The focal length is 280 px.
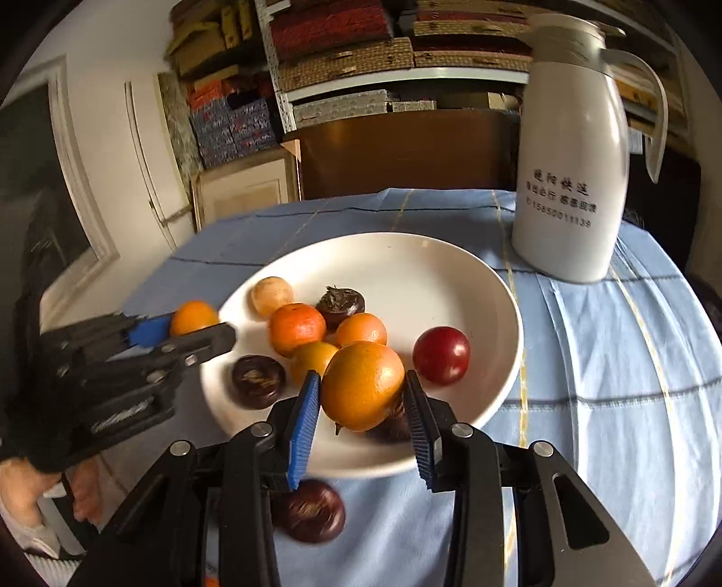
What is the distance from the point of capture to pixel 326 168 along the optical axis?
3.383 feet

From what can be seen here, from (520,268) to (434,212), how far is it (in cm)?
18.0

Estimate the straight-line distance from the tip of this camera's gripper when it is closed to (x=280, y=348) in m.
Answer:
0.092

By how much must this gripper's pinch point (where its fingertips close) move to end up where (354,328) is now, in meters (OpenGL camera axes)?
(-0.007, 0.022, -0.064)

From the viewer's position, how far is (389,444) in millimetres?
149

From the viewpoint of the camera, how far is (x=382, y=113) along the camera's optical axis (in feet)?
2.890

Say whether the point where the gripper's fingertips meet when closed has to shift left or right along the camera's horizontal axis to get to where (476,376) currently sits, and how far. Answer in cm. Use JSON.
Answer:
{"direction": "right", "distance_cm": 7.5}

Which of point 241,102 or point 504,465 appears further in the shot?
point 241,102

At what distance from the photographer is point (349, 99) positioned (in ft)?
2.886

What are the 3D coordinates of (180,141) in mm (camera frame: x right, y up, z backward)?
(-976, 888, -1048)

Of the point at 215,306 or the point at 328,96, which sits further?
the point at 328,96

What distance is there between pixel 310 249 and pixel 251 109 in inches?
47.54

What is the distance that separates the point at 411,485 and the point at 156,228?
4.908 feet

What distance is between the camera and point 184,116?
1.005 m

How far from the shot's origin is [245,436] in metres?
0.069

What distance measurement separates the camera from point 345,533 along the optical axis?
12.1 cm

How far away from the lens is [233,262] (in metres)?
0.400

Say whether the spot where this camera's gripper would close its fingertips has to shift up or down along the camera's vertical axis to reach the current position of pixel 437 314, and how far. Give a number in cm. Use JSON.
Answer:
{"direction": "up", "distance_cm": 3.1}

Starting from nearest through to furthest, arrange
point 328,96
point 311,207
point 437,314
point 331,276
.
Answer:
point 437,314, point 331,276, point 311,207, point 328,96

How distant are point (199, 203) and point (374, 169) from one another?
3.030 feet

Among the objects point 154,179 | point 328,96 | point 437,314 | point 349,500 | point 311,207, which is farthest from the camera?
point 154,179

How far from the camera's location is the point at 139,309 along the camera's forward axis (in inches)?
13.82

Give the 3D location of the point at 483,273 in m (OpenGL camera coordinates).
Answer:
(0.108, 0.030, -0.232)

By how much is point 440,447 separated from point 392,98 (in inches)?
46.64

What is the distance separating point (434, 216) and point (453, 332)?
0.285 metres

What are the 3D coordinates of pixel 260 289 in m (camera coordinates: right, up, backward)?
(-0.097, 0.017, -0.250)
